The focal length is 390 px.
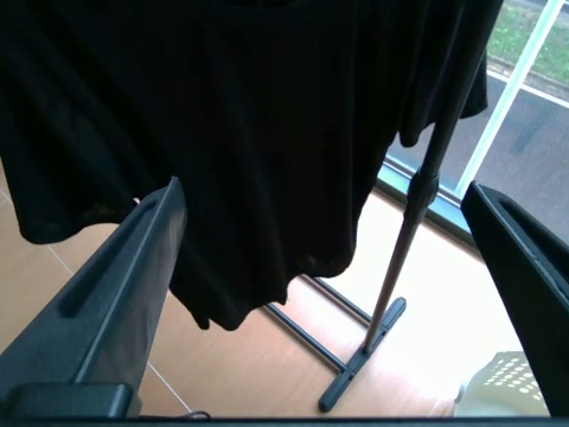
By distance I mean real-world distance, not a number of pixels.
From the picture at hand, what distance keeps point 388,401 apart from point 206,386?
490mm

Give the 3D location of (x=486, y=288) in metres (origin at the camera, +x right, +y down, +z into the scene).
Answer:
(0.606, 0.226, 1.124)

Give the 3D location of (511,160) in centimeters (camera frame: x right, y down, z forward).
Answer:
(66.5, -15.5, 109.6)

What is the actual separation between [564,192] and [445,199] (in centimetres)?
33.8

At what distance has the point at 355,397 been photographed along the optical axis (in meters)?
1.011

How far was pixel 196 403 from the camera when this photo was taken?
1032 millimetres

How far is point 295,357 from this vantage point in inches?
42.07

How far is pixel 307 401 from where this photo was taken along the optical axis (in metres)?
1.009

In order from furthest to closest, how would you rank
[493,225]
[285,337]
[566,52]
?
[285,337] → [566,52] → [493,225]

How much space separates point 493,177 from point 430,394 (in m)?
0.681

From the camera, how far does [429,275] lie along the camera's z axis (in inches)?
45.68

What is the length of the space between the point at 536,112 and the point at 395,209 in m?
0.498

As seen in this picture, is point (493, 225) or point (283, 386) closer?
point (493, 225)

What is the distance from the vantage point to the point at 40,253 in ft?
4.283

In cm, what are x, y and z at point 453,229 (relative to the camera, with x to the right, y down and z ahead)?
(54.8, 5.2, 122.3)

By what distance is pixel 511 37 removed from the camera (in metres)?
0.842

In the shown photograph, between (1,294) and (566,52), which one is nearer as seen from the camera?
(566,52)

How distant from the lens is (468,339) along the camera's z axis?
1055 mm

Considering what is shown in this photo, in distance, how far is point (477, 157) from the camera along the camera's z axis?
45.21 inches

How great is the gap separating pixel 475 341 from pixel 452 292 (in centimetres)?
14.8

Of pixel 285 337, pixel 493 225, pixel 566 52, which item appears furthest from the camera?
pixel 285 337

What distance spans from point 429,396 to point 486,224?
3.427 feet

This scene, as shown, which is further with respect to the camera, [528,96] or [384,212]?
[384,212]
